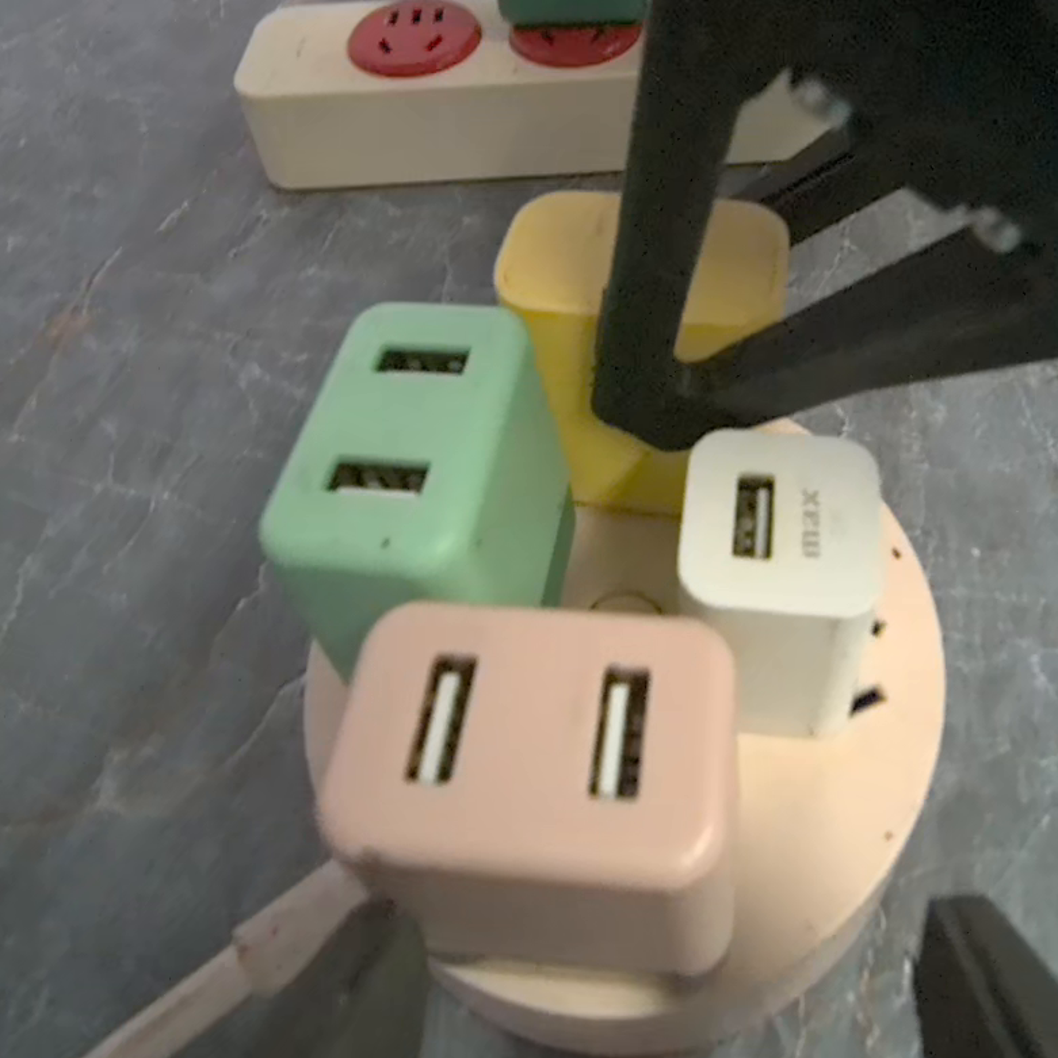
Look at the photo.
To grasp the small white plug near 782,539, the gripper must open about 0.023 metres.
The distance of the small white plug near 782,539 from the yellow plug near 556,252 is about 0.048 metres.
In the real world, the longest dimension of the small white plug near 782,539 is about 0.037 metres.
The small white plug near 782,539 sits 0.108 metres from the camera.
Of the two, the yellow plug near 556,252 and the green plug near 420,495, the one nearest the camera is the green plug.
